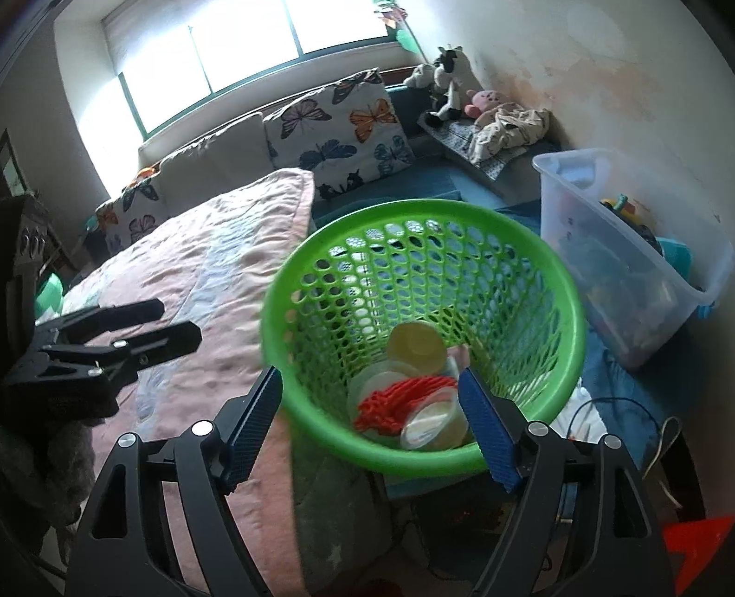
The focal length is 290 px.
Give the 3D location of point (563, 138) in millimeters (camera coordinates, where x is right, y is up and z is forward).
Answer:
(616, 503, 638)

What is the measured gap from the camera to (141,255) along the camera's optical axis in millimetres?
491

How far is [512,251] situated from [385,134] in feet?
3.402

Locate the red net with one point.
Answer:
(405, 400)

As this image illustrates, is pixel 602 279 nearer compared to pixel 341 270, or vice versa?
pixel 341 270

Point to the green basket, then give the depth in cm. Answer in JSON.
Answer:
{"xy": [530, 410], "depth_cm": 15.5}

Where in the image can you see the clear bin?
(646, 293)

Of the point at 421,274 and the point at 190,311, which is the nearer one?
the point at 190,311

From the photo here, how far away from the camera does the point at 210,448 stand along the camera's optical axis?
0.065 metres

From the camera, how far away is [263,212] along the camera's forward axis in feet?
1.379

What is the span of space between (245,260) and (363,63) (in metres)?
1.892

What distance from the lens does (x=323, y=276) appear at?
0.994ft

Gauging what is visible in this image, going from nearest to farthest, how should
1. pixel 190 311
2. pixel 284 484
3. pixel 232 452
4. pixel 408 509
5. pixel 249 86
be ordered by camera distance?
1. pixel 232 452
2. pixel 284 484
3. pixel 190 311
4. pixel 408 509
5. pixel 249 86

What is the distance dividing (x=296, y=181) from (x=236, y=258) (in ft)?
0.740

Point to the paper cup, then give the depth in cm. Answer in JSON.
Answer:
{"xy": [416, 344], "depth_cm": 34.0}

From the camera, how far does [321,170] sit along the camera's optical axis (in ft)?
3.559

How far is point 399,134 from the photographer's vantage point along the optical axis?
3.587 feet

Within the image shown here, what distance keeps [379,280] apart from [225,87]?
84.31 inches

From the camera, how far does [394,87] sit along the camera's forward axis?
1059mm

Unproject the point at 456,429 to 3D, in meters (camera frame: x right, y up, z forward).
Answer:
(0.081, -0.120, 0.233)

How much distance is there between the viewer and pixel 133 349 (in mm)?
102
